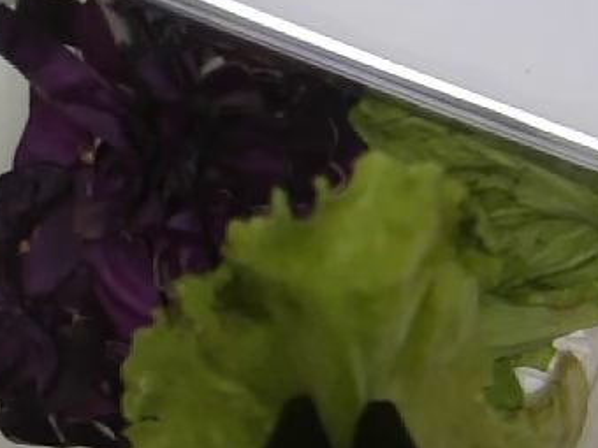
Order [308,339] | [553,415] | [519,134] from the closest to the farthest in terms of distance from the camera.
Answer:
1. [308,339]
2. [519,134]
3. [553,415]

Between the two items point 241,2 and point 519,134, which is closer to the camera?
point 519,134

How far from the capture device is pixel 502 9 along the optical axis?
0.236 m

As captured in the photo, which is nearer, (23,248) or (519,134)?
(519,134)

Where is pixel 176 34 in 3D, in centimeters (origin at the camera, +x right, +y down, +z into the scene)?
(-3.2, -5.0, 22.8)

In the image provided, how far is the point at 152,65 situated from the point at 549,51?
108 millimetres

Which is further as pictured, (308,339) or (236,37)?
(236,37)

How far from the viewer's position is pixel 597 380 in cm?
24.2

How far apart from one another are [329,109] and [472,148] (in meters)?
0.039

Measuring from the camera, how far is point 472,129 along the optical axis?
219mm

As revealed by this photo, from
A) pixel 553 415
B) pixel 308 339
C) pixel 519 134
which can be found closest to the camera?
pixel 308 339

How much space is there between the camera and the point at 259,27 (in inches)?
9.31

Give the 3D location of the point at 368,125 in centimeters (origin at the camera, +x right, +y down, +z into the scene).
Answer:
(1.9, -2.6, 22.8)

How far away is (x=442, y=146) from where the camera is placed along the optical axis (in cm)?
22.3

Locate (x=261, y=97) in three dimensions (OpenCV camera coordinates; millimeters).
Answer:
(-10, -33, 227)

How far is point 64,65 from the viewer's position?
232mm

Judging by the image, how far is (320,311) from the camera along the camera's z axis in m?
0.116

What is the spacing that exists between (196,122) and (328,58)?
0.039 meters

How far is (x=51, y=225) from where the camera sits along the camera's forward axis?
24.5 centimetres

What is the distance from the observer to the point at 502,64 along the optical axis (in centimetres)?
23.7

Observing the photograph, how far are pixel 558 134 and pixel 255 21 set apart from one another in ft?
0.287

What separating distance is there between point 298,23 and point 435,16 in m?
0.039

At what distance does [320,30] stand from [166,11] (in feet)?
0.142
